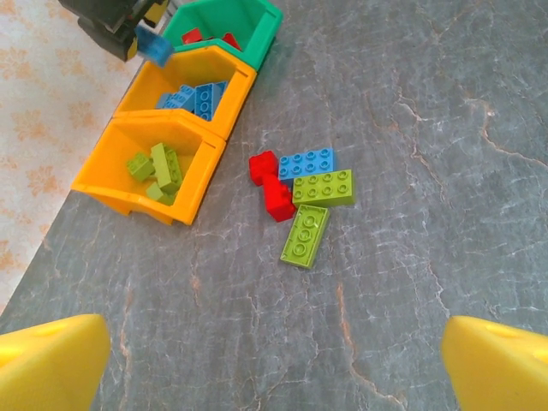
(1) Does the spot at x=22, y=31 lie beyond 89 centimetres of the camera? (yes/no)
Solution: No
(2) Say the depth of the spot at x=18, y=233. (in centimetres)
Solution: ~55.1 centimetres
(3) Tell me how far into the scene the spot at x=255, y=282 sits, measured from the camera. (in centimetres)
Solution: ~35.7 centimetres
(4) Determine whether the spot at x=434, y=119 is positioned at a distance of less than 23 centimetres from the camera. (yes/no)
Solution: No
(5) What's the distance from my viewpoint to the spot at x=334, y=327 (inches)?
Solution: ~11.9 inches
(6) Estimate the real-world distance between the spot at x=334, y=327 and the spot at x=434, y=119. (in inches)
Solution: ~9.5 inches
